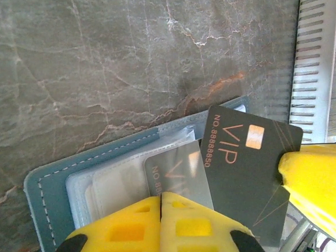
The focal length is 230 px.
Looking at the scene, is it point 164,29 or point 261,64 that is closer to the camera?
point 164,29

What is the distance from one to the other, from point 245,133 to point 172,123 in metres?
0.04

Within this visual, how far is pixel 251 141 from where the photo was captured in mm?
113

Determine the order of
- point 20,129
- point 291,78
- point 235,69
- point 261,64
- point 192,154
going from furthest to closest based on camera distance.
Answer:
1. point 291,78
2. point 261,64
3. point 235,69
4. point 192,154
5. point 20,129

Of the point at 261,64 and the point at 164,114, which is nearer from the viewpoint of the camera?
the point at 164,114

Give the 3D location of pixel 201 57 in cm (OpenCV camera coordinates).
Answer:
(2.0, -4.1, 13.6)

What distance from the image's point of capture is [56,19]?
7.3 centimetres

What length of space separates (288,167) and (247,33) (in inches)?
4.55

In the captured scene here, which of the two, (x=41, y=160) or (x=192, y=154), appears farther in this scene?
(x=192, y=154)

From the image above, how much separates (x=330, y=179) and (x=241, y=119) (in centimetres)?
4.6

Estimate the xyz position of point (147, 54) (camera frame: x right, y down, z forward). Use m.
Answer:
(-0.009, -0.033, 0.104)

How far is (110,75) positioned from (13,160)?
0.147ft

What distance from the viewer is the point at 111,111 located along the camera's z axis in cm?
9.1

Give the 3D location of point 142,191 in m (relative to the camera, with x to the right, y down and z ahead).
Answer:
(-0.010, 0.027, 0.093)

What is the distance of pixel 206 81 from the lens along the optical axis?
0.14 m

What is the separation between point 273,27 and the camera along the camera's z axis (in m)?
0.22

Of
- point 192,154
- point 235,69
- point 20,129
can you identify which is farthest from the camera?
point 235,69

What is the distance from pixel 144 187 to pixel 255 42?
0.16 metres

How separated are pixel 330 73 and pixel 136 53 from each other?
0.24m

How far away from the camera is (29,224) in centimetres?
7.2

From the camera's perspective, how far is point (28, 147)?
0.07 meters

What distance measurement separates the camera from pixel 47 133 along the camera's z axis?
0.07 m

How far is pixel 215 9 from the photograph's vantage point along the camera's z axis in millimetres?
143
